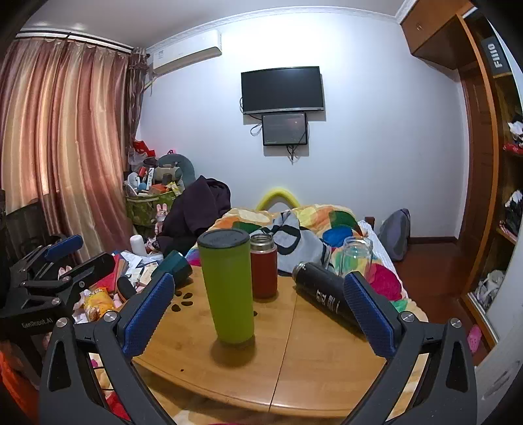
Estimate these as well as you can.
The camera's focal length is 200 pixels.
**Question:** How wide do my fingers need to spread to hold the tall green cup?
**Answer:** 6 centimetres.

